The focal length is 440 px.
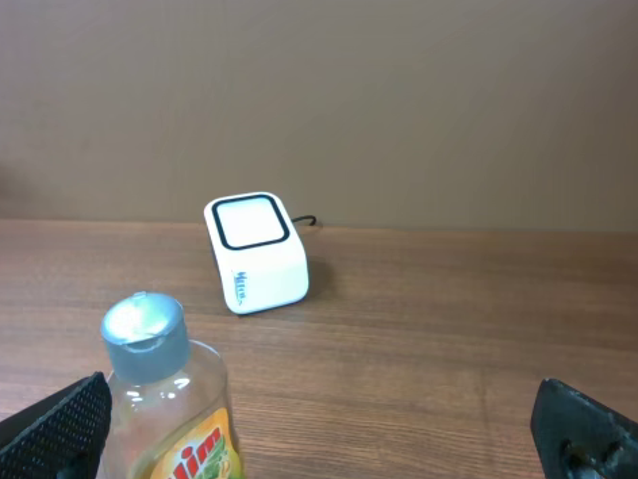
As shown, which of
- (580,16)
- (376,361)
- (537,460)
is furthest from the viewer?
(580,16)

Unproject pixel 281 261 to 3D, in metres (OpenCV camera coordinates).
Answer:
(-0.038, 0.023, 0.448)

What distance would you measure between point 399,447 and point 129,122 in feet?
1.808

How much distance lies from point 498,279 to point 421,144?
19.8 centimetres

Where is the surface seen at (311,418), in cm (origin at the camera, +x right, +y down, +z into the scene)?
(-0.6, 13.4, 32.7)

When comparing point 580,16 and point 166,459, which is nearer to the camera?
point 166,459

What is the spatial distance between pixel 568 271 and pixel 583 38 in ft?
0.867

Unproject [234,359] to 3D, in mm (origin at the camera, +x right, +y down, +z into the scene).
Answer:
(-76, 107, 393)

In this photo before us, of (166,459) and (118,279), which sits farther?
(118,279)

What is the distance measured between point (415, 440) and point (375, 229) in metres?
0.356

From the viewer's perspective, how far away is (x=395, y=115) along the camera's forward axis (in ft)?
1.833

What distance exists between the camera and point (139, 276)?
1.752 ft

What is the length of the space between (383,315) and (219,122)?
13.71 inches

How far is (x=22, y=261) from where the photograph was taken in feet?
1.921

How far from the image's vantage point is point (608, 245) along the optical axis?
1.818 ft

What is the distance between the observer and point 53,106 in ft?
2.061

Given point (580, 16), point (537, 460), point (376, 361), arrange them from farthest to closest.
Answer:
1. point (580, 16)
2. point (376, 361)
3. point (537, 460)

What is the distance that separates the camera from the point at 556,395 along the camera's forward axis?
8.6 centimetres

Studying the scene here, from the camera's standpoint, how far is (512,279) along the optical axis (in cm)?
49.1

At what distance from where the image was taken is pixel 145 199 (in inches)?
26.54

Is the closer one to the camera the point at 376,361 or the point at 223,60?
the point at 376,361

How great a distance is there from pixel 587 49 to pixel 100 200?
0.695 meters

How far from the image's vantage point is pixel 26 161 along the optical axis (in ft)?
2.221
